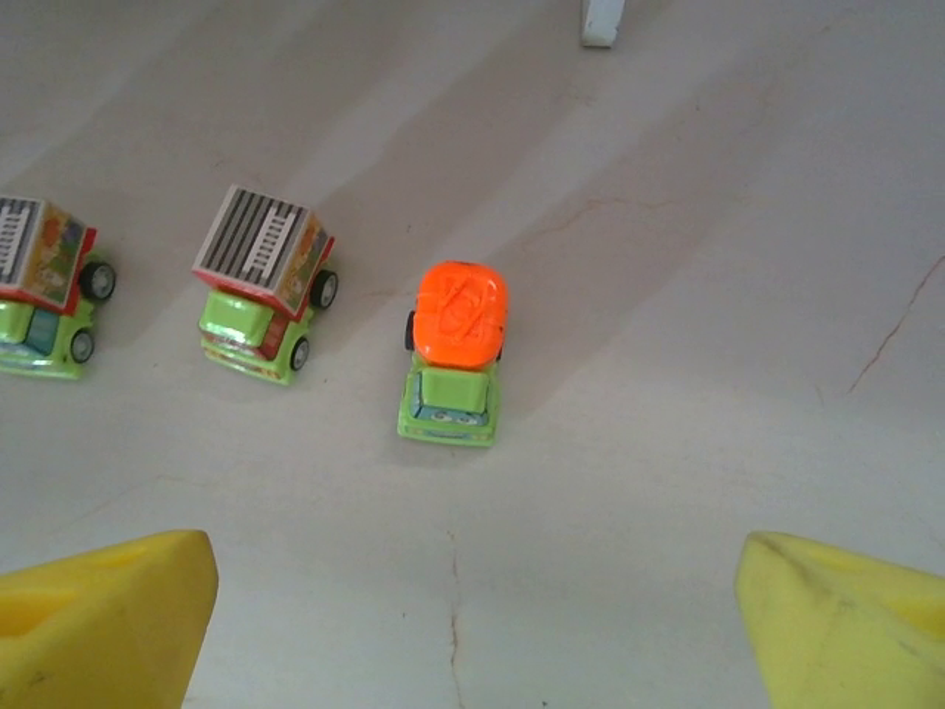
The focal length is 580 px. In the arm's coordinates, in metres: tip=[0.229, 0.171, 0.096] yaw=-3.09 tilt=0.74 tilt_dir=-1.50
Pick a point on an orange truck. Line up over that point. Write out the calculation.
Orange truck: at (459, 346)
Where the gripper would land: (482, 541)
Offset right in the image ~ -0.005 m
Offset up in the image ~ 0.051 m
Image right, in the arm's axes = (cos(yaw), sin(yaw)) = (cos(-3.09), sin(-3.09)) = (-0.999, -0.052)
Image up, in the arm's axes = (-sin(yaw), cos(yaw)) = (0.052, -0.999)
Move = offset right * image right + offset up * image up = -0.005 * (-0.999, -0.052) + 0.051 * (0.052, -0.999) = (0.008, -0.051) m
Goal = tip + move = (0.229, 0.171) + (0.008, -0.051) = (0.237, 0.120) m
Length of the move = sqrt(0.008**2 + (-0.051)**2) = 0.052 m
Lined up to begin with (within 0.02 m)? 0.052 >= 0.02, so no
